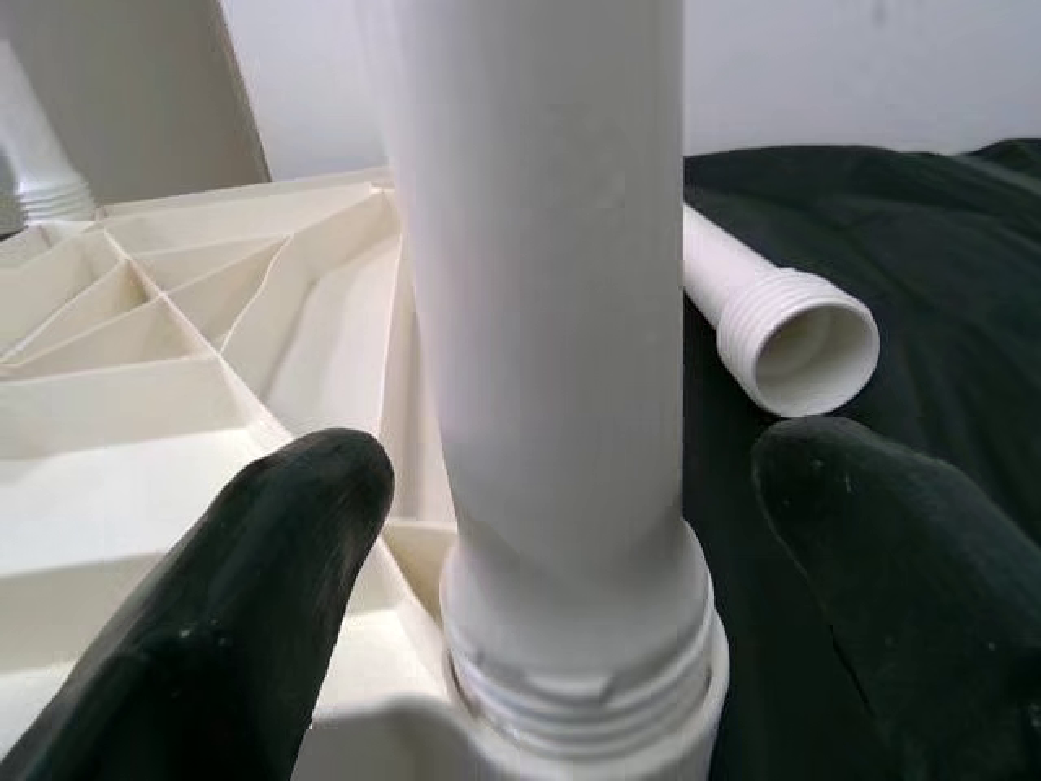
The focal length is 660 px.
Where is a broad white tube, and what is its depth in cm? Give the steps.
Pixel: (739, 292)
Edge pixels: (733, 375), (789, 269)
Size in the image = sqrt((789 - 733)^2 + (375 - 269)^2) = 120 px
Physical size: about 4.3 cm
Depth = focal length * physical size / size in the image = 660 * 4.3 / 120 = 23.6 cm
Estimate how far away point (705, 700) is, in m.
0.106
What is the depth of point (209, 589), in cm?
6.1
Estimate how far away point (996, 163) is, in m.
0.470
